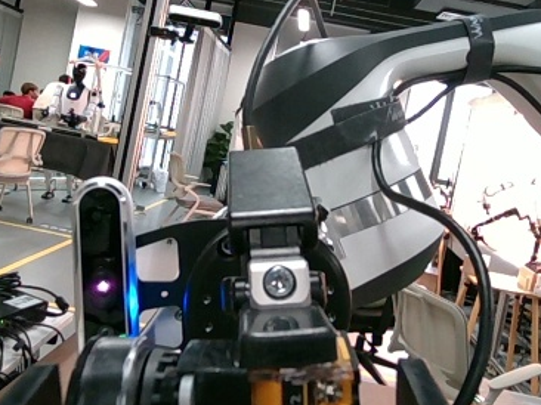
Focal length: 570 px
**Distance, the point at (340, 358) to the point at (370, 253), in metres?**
0.25 metres.

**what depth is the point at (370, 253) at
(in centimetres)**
38 centimetres.

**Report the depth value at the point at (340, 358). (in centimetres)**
14 centimetres.

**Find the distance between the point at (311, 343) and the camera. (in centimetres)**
14 centimetres.

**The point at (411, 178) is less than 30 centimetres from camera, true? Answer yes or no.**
No.

